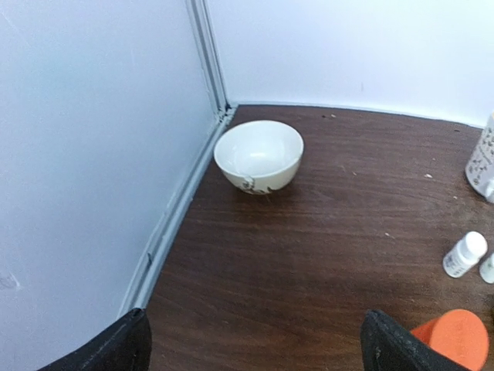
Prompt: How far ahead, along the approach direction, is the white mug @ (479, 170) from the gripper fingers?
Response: 22.0 cm.

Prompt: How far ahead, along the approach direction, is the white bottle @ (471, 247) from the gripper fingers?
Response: 10.2 cm.

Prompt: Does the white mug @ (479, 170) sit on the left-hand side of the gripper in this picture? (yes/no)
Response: No.

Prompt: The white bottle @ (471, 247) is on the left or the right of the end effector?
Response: Right.

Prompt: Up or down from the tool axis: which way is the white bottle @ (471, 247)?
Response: Down.

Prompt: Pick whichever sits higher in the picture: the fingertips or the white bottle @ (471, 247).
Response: The white bottle @ (471, 247).

